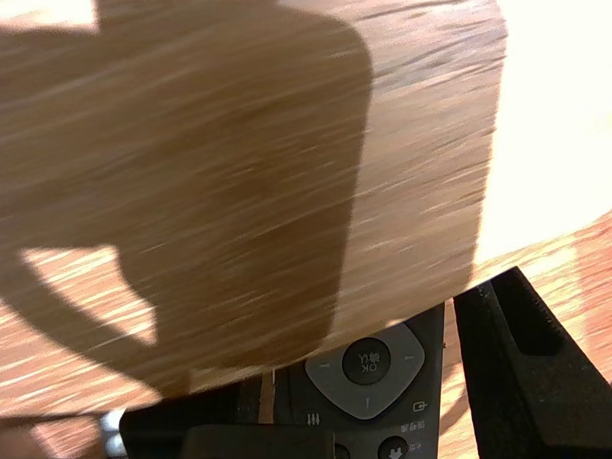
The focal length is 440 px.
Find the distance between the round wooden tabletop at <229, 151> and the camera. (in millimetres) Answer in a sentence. The depth at the round wooden tabletop at <229, 151> is 62 mm.
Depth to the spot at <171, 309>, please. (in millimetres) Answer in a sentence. The camera is separated from the spot at <171, 309> by 70 mm.
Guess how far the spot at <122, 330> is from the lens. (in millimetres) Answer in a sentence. The camera is separated from the spot at <122, 330> by 70 mm.
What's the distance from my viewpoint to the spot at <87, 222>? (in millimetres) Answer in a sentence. Relative to the camera, the spot at <87, 222> sits at a depth of 62 mm.
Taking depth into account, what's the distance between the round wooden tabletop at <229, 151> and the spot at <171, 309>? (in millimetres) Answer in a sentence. The vector from the round wooden tabletop at <229, 151> to the spot at <171, 309> has a length of 27 mm.
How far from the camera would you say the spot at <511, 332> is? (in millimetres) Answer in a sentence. The depth at the spot at <511, 332> is 65 mm.
